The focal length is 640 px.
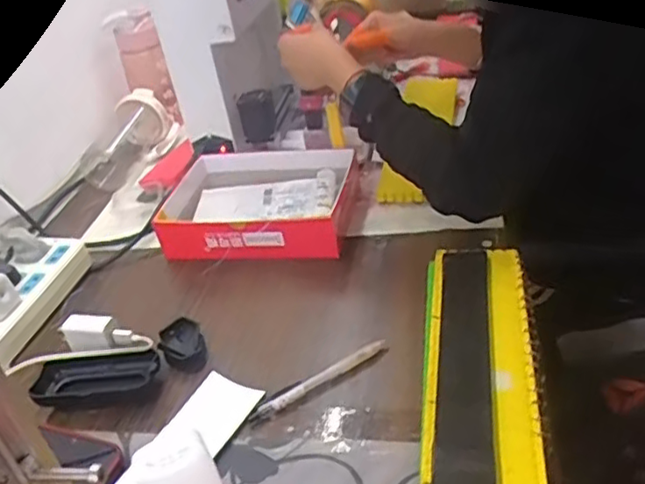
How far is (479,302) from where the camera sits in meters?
0.55

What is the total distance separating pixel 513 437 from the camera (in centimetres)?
43.5

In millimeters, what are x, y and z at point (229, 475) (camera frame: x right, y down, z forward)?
(-70, 176, 481)

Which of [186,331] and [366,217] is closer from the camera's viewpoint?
[186,331]

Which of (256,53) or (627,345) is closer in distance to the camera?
(627,345)

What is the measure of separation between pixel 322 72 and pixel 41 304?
1.306 ft

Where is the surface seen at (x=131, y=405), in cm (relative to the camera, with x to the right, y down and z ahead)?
(-16.6, 14.2, 55.3)

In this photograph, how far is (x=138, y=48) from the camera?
1.02 meters

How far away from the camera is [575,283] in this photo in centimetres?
73.5

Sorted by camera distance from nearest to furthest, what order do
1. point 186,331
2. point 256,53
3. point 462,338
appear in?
point 462,338, point 186,331, point 256,53

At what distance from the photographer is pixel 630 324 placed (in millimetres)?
689

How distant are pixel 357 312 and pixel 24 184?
0.61 meters

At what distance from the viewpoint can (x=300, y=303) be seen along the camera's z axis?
64.6 cm

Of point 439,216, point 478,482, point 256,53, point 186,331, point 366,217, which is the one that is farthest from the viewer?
point 256,53

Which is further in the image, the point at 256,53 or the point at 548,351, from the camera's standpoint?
the point at 256,53

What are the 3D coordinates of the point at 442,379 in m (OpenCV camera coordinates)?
(0.090, 0.103, 0.477)

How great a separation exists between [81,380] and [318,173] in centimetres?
36.8

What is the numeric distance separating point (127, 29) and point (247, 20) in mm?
250

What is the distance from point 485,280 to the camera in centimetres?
58.4

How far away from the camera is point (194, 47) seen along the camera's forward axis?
0.80 meters

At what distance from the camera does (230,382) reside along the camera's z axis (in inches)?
21.83

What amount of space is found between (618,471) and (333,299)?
0.43 metres

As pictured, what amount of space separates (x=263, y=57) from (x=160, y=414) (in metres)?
0.62
